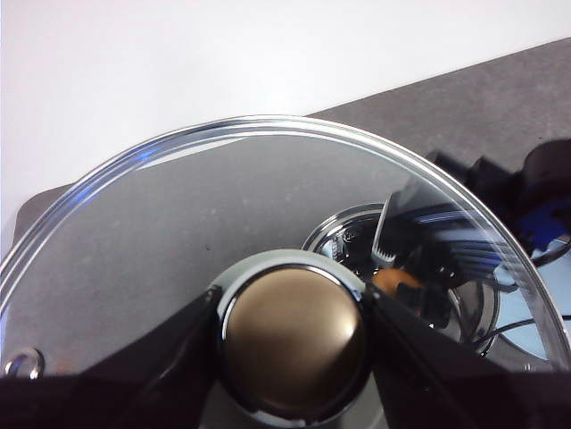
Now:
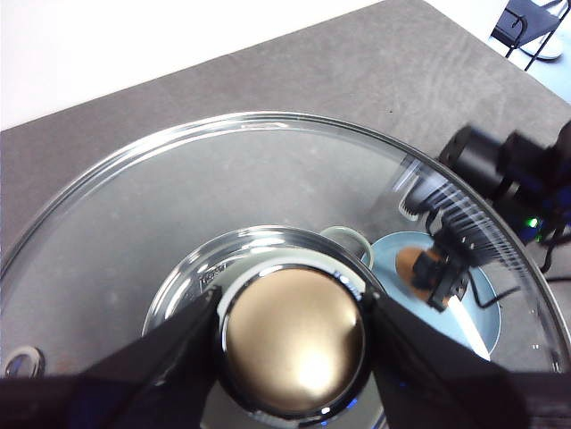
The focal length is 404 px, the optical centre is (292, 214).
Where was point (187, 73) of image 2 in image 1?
[355, 104]
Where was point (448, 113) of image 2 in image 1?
out of view
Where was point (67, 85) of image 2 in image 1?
[269, 110]
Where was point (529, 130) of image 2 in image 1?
out of view
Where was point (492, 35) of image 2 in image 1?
out of view
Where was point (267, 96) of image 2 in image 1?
[418, 121]
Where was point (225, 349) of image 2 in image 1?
moved
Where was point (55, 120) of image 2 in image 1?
hidden
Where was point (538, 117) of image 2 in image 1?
out of view
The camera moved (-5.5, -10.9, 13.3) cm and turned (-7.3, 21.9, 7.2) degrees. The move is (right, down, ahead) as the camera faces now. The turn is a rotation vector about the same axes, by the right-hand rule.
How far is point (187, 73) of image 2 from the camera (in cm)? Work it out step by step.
In image 1: (355, 104)
Lens distortion: small
Without the rotation = (355, 104) rotated by (7.3, -21.9, -7.2) degrees = (179, 45)
Shift in y = 45 - 73 = -28 px
Pixels from centre = 45 - 214 = -169 px
Depth = (focal length · move down - pixels from centre · move ahead) / shift = (404 · (-10.9) - (-169) · 13.3) / (-28) = (-4403.6 - (-2247.7)) / (-28) = -2155.9 / (-28) = 77.0 cm
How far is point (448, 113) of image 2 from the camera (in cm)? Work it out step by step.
In image 1: out of view, so can't triangulate
Estimated depth ≈ 79.4 cm
